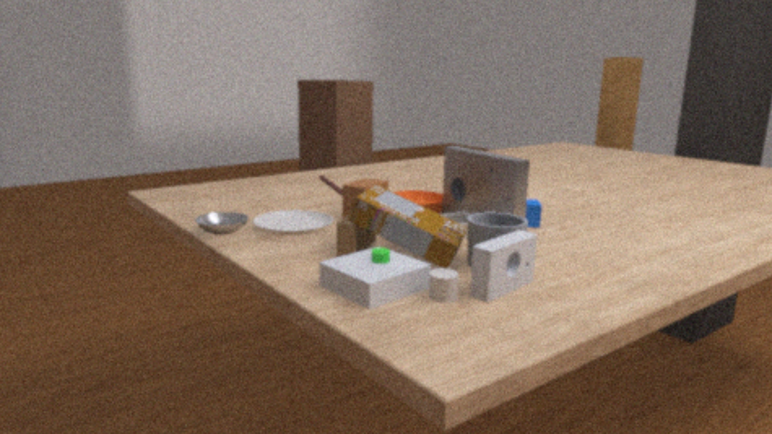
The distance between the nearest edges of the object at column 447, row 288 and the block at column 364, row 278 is 0.5 in.
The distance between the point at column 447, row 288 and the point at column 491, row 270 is 2.2 in.
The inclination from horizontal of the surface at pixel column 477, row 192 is 90 deg.
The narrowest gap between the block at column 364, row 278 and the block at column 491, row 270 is 2.1 in.
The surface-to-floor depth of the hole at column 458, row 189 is 0.7 in.
